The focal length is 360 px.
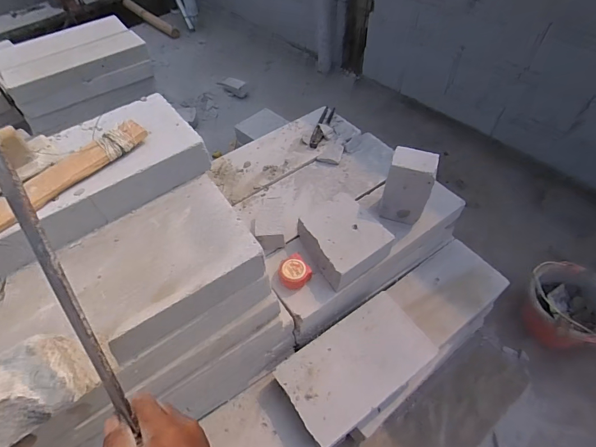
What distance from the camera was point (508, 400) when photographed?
1.206 meters

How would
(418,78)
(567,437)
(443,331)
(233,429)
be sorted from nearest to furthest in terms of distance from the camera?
(233,429) → (443,331) → (567,437) → (418,78)

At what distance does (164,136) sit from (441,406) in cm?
118.8

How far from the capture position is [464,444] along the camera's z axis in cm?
113.5

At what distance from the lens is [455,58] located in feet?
6.148

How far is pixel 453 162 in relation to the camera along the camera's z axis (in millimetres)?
1894

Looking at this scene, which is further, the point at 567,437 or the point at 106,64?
the point at 106,64

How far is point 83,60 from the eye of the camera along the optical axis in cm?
164.3

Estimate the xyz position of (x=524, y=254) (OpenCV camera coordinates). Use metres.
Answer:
(0.993, 0.137, 1.560)

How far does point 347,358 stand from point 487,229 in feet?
3.868

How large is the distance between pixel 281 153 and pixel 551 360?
1172 mm

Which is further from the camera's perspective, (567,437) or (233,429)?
(567,437)

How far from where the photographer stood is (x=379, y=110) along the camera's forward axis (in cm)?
224.1

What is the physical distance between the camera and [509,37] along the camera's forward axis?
5.387ft

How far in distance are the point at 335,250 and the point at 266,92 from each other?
1760 mm

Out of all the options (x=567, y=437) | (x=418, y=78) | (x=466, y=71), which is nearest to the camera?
(x=567, y=437)

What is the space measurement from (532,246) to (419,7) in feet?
4.393

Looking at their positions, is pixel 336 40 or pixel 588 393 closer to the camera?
pixel 588 393

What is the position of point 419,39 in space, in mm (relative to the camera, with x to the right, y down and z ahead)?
(676, -1026, 1979)

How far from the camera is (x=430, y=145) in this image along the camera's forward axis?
1.985 metres

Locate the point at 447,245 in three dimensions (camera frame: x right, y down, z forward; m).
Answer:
(0.464, 0.067, 1.108)

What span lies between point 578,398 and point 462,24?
1.659 m

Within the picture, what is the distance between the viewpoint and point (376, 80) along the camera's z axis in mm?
2379
